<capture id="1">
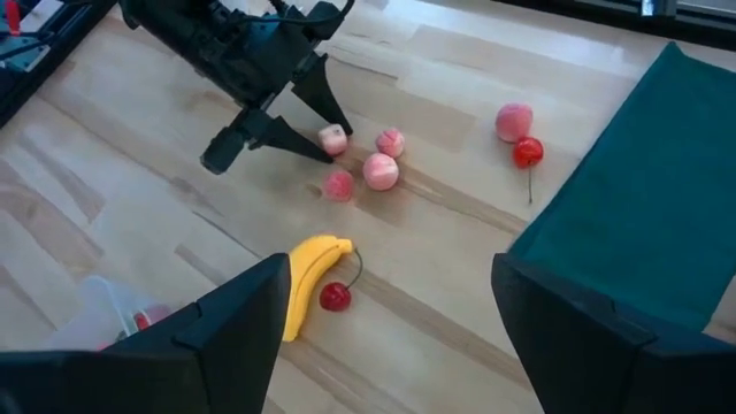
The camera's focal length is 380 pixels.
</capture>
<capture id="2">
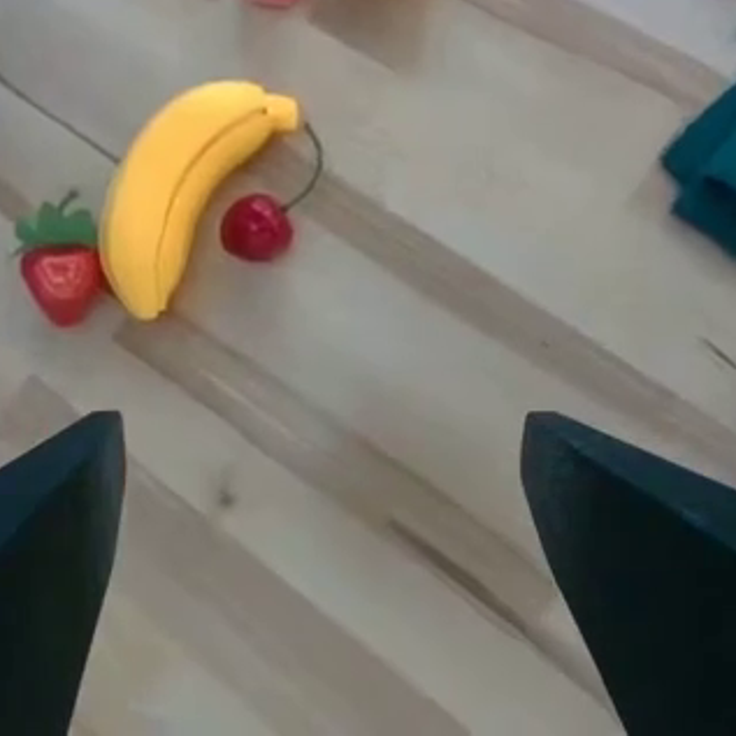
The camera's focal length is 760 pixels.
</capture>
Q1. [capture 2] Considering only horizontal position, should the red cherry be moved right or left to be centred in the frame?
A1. right

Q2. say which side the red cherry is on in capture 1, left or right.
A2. right

